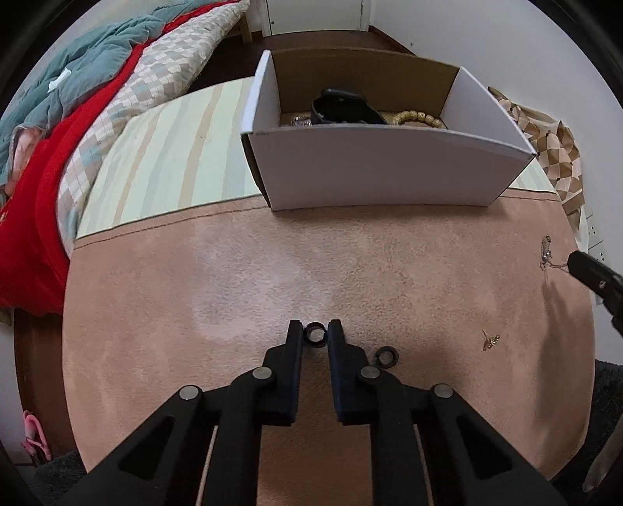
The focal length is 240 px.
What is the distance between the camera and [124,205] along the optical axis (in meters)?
0.173

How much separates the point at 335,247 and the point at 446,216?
90 mm

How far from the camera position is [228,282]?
0.478 feet

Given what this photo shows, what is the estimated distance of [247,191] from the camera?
0.555ft

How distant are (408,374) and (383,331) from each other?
0.032 meters

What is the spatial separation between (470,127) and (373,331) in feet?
0.643

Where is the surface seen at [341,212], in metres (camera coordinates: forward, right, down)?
(0.160, 0.019, -0.035)

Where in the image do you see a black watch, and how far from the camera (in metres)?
[343,109], 0.174 metres

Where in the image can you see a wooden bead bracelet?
(419,118)

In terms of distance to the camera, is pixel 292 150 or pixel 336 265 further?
pixel 336 265

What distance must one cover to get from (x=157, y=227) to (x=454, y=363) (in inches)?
9.41

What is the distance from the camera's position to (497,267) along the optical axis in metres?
0.143

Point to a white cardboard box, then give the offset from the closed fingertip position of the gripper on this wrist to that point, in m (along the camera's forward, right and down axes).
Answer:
(384, 171), offset (-0.005, 0.041, -0.088)

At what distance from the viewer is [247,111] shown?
0.100 meters

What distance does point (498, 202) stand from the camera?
0.162 metres

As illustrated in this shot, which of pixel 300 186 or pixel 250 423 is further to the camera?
pixel 300 186

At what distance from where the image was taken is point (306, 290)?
0.468 ft

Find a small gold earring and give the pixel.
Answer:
[489, 339]

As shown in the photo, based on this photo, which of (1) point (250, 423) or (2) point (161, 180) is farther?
(2) point (161, 180)

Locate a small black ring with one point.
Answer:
[314, 336]

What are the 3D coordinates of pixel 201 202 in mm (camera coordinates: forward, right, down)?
(168, -88, -48)

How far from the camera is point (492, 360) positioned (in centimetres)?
12.1
